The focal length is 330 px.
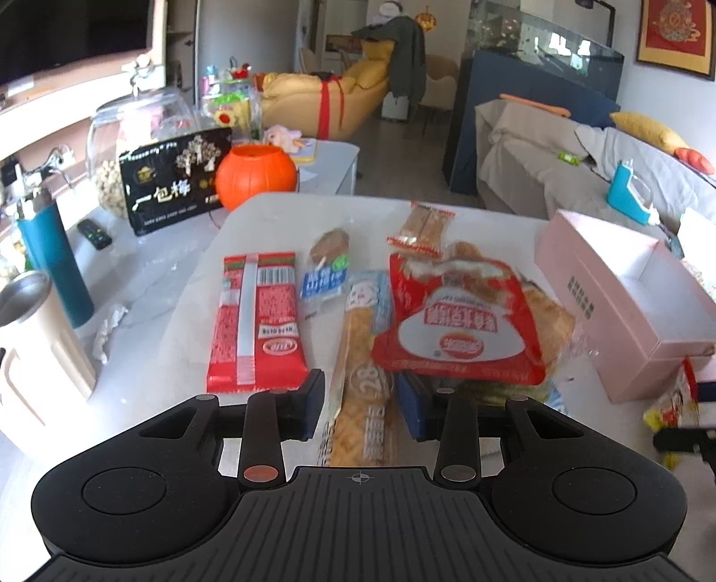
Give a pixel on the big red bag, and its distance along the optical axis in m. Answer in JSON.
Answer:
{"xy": [456, 331], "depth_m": 0.176}

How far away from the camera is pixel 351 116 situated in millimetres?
1631

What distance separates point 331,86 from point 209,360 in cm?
169.8

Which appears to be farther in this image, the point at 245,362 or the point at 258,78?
the point at 258,78

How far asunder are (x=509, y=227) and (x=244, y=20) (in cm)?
387.1

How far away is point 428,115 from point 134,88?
3270mm

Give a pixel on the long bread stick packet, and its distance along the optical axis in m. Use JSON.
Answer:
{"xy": [360, 385], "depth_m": 0.163}

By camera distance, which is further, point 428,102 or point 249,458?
point 428,102

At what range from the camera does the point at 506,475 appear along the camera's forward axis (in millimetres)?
56

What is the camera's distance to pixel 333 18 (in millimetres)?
4215

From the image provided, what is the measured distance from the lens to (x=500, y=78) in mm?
1417

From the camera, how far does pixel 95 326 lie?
0.349 m

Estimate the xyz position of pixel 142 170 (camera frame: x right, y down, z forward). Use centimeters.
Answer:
(-39.1, -22.6, 48.0)

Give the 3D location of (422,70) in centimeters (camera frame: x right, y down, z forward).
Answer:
(34.9, -126.0, 153.8)

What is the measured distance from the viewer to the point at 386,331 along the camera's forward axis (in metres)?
0.187

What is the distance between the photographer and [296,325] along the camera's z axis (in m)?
0.222

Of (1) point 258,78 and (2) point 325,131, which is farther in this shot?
(1) point 258,78

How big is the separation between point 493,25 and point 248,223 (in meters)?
2.014

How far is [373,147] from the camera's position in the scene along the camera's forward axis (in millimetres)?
2571
